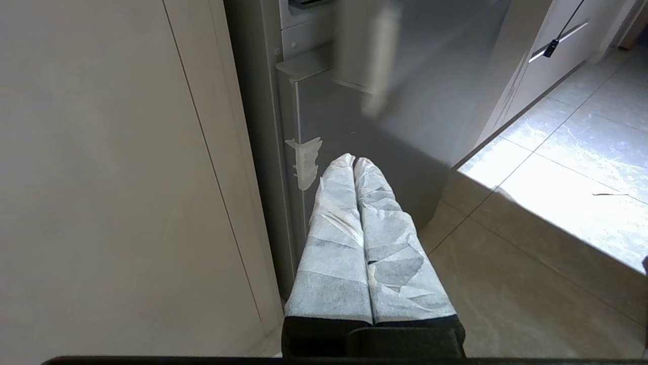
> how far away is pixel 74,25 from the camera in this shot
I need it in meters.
Depth: 0.291 meters.
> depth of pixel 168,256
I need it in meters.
Somewhere near 0.528 meters.
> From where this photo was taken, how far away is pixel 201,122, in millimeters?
Somewhere near 435 millimeters.
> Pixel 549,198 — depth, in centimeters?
Roughly 135.5 centimeters from the viewpoint.
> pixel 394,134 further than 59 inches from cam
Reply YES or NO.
NO
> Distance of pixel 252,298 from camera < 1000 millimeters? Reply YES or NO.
YES
